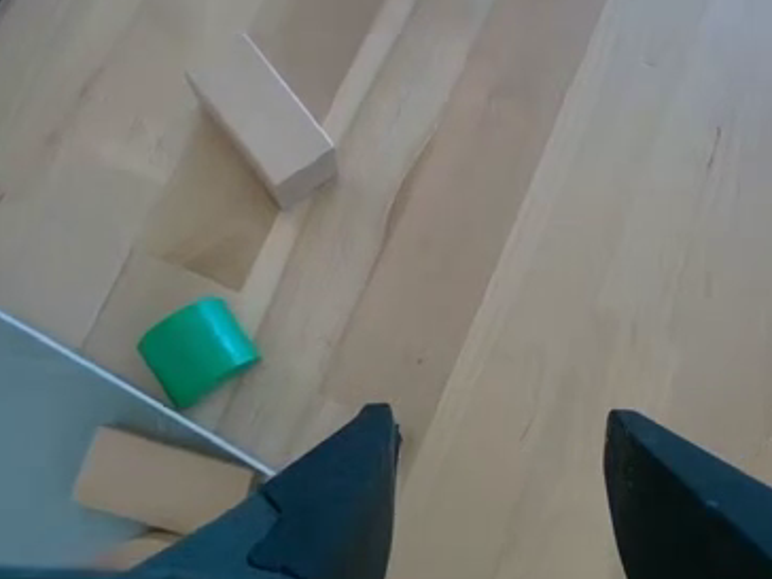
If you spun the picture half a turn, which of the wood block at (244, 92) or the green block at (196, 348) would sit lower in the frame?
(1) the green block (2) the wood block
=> 2
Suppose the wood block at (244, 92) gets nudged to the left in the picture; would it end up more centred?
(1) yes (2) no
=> 2
